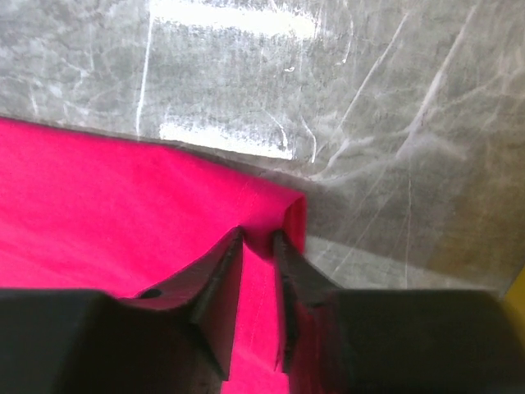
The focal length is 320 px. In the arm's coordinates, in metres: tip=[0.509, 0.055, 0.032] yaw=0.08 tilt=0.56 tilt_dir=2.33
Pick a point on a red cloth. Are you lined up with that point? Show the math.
Red cloth: at (104, 213)
Going straight down, the gripper lands at: (258, 233)
Error right in the picture ≈ -0.107 m
Error up in the picture ≈ -0.014 m, ignoring height (the point only appears above the landing spot because of the viewpoint)
Picture right, in the arm's axes = (cos(yaw), sin(yaw)) = (cos(0.08), sin(0.08)) = (0.997, 0.080)
Picture up, in the arm's axes = (-sin(yaw), cos(yaw)) = (-0.080, 0.997)
Move = error right × picture right + error up × picture up = -0.107 × (0.997, 0.080) + (-0.014) × (-0.080, 0.997) = (-0.106, -0.023) m
Target = tip + move = (0.509, 0.055) + (-0.106, -0.023) = (0.403, 0.032) m
Length of the move = √((-0.106)² + (-0.023)²) = 0.108 m
Lined up (within 0.02 m)? 0.108 ≥ 0.02, so no
